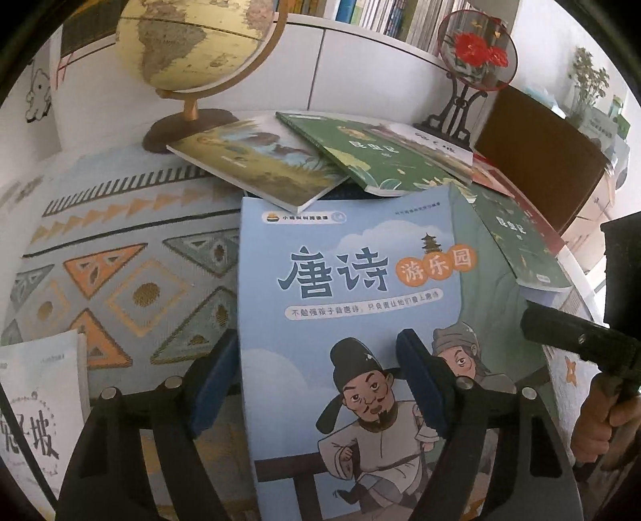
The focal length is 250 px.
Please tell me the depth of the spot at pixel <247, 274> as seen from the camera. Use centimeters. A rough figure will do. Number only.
13
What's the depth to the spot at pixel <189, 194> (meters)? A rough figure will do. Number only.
0.19
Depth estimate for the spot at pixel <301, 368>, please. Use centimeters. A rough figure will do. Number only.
11
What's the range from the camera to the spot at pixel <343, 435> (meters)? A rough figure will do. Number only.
0.10
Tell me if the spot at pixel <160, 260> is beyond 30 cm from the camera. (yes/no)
No.
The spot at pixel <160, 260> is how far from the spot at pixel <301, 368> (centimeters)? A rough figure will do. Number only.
12
